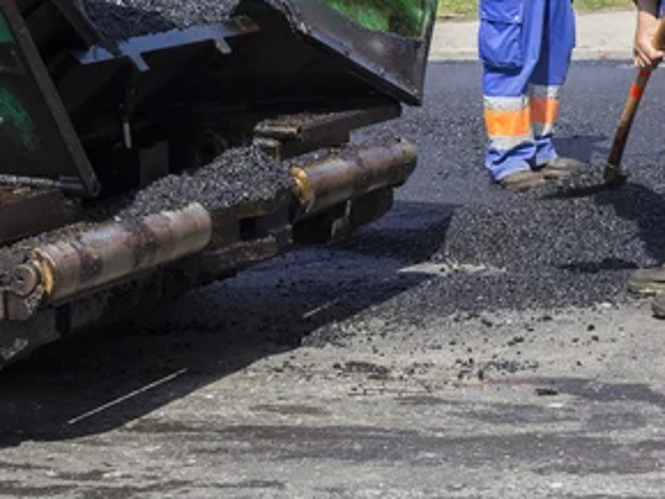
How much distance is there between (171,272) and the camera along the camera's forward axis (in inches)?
367

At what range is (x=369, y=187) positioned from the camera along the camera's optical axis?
10464mm

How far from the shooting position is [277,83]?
34.5 feet

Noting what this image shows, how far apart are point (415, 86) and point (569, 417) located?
240cm

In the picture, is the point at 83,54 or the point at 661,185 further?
the point at 661,185

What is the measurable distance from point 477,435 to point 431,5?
304 cm

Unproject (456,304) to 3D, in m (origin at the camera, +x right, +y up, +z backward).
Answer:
(0.36, -0.16, -10.78)

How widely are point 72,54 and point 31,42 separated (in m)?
0.73

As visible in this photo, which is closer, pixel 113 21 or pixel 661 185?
pixel 113 21

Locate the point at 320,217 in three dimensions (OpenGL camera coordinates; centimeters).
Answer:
(-3, 9, -1035)

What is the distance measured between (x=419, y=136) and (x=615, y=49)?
6.46 metres

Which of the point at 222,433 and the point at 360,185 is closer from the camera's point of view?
the point at 222,433

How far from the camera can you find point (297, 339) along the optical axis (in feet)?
33.5

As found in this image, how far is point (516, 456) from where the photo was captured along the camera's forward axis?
786cm

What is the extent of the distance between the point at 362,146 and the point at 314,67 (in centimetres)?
38

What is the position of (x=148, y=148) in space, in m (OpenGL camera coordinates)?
(-0.49, 0.27, -9.87)

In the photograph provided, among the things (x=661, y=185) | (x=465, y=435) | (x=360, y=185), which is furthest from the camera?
(x=661, y=185)

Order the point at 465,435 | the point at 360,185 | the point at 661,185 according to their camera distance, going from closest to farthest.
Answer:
the point at 465,435
the point at 360,185
the point at 661,185

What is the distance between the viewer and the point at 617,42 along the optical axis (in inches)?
921

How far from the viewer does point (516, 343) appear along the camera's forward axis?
986cm

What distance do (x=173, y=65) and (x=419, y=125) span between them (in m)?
7.79

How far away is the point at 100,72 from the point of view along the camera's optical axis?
28.7ft

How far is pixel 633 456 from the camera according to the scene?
25.6ft
